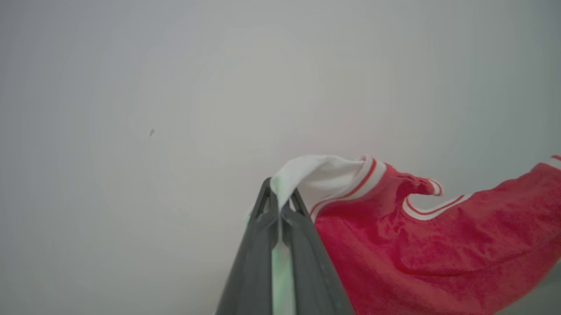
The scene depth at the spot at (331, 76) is 25.1 centimetres.
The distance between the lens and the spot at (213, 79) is 25.3 centimetres.
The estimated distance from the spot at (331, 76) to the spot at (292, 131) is 7.9 centimetres.
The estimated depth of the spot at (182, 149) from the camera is 25.5 centimetres.
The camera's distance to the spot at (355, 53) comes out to 25.6 centimetres.
